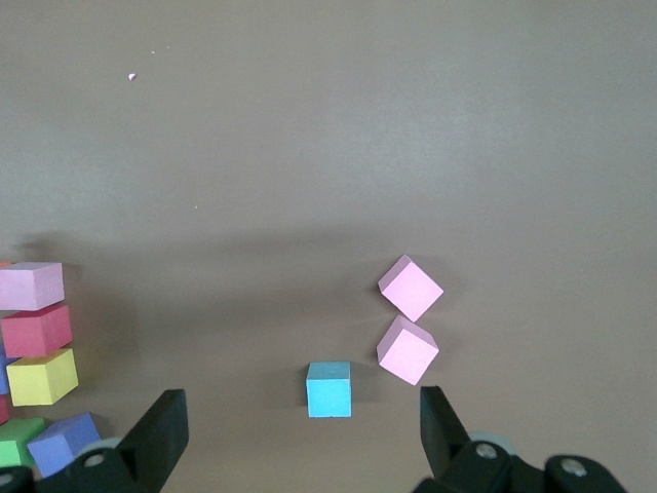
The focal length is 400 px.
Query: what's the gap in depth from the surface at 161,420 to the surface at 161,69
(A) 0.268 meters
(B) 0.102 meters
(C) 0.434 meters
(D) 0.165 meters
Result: (C)
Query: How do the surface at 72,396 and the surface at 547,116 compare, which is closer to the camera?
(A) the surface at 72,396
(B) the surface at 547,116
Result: (B)
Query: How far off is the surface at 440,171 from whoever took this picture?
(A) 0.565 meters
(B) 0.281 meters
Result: (A)
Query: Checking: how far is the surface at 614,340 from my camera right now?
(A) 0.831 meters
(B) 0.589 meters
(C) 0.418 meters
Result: (B)
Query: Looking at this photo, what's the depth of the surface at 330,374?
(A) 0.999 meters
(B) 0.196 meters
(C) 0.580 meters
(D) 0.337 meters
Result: (C)
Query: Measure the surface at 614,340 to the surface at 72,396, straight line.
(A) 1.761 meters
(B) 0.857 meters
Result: (B)
